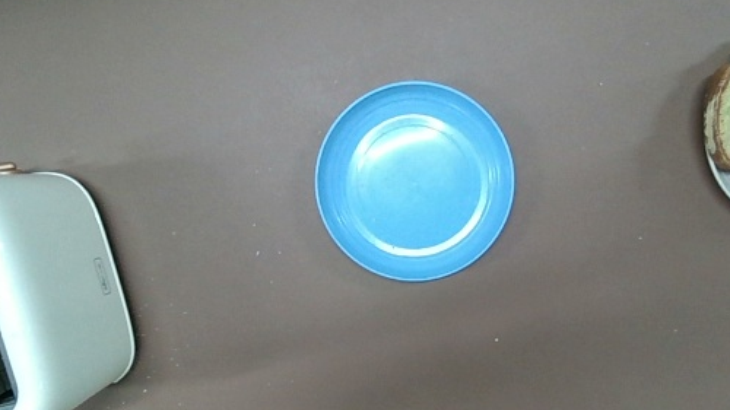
Question: What does the blue plate near (413, 171) measure across in metres? Tell me briefly.
Answer: Probably around 0.197 m.

Question: In this picture, how far from the camera is the blue plate near (413, 171) in metres? Tell me briefly.
Answer: Close to 0.580 m.

Question: So how far away from us is the toaster near (18, 273) in this picture in metres? Tell me briefly.
Answer: Estimated at 0.450 m.

